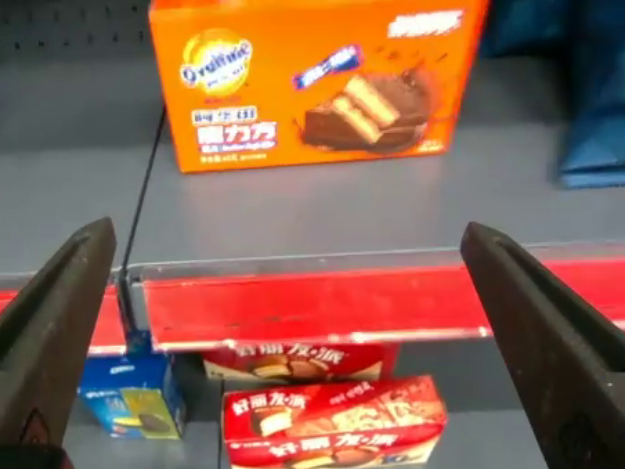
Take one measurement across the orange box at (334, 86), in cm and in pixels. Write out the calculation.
Physical size ≈ 18.7 cm
Endpoints: (163, 86), (463, 86)
Size in pixels = 463 − 163 = 300 px
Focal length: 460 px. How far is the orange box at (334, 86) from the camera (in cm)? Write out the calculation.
Distance = focal length × physical size / size in pixels = 460 × 18.7 / 300 = 28.7 cm
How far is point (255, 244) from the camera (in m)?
0.269
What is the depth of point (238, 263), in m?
0.257
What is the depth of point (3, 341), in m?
0.081
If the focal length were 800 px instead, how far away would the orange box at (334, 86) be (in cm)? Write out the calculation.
Distance = focal length × physical size / size in pixels = 800 × 18.7 / 300 = 49.9 cm
